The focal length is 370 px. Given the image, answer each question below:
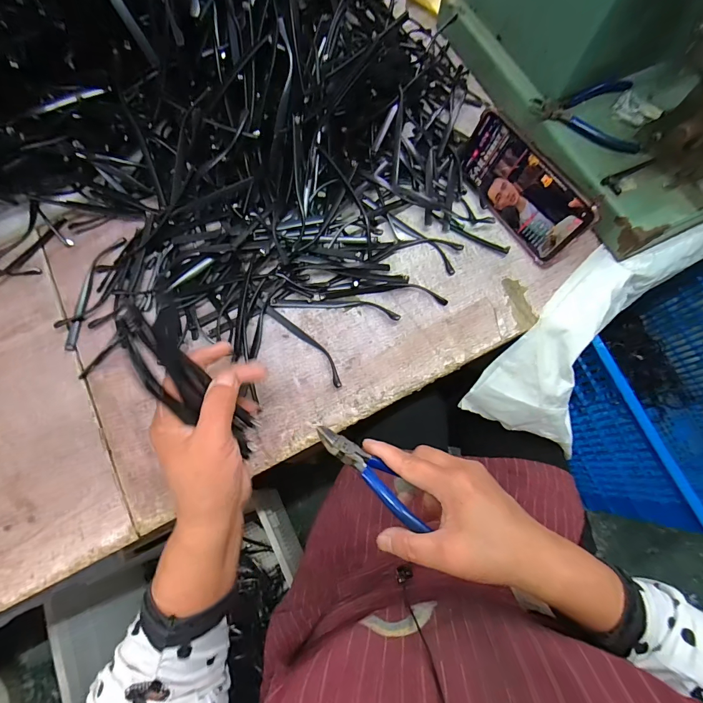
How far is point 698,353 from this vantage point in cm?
108.0

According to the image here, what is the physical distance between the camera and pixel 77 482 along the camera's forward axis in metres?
0.355

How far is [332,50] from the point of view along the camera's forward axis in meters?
0.383

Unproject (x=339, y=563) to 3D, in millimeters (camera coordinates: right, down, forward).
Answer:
(-13, 224, 395)

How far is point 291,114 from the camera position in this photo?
1.267 feet

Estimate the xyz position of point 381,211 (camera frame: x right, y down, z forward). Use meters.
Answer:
(0.035, -0.162, 0.435)

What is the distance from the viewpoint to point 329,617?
363 mm

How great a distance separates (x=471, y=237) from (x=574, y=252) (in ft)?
0.394

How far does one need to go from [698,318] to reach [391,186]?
1105mm

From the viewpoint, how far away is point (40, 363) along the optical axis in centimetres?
39.2

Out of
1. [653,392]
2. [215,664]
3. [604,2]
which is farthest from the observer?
[653,392]

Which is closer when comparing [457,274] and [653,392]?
[457,274]

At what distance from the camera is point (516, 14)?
43.4 cm

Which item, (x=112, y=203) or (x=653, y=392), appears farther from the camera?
(x=653, y=392)

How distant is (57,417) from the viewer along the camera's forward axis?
1.237 ft

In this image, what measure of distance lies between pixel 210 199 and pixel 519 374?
0.400m

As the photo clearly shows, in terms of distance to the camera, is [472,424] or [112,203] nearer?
[112,203]

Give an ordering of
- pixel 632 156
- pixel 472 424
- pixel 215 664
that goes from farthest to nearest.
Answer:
pixel 472 424 > pixel 632 156 > pixel 215 664

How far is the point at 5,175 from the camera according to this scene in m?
0.386

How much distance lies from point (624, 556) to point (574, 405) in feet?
1.544

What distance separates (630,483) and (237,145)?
3.238 ft

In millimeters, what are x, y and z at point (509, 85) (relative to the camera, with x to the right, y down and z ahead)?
(195, -330, 463)

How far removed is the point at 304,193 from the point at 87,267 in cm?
25.8
